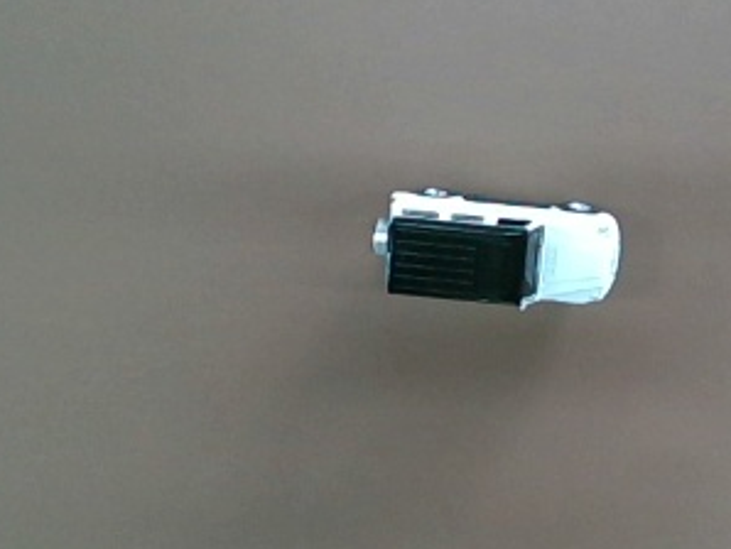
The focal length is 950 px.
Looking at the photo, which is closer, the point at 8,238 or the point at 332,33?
the point at 332,33

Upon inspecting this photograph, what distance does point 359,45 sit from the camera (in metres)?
0.517

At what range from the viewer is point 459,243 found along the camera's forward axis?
486 millimetres

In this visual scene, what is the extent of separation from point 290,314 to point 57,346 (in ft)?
0.464

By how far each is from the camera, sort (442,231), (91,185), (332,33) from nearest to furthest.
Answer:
(442,231), (332,33), (91,185)

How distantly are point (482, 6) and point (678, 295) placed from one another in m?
0.196

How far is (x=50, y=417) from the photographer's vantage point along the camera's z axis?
0.613 m

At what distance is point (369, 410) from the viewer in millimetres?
577

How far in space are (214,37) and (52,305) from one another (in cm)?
18.7

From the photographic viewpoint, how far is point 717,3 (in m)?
0.476

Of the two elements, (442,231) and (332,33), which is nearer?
(442,231)

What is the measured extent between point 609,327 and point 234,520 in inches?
10.27

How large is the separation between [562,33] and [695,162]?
10.2cm

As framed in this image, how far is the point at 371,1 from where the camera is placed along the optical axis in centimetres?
50.9

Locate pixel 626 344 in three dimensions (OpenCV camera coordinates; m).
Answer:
(0.152, 0.041, 0.538)

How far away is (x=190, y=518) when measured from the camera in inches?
24.31

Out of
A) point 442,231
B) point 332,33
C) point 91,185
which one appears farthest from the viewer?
point 91,185

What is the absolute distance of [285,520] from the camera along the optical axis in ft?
1.991

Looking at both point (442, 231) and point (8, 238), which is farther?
point (8, 238)

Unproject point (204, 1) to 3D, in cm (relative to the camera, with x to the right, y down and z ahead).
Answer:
(-8.4, -14.7, 52.4)

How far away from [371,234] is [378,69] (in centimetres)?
9.2

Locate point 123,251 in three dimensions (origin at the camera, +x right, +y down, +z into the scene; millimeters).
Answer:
(-135, -14, 574)

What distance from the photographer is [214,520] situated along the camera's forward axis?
2.018ft
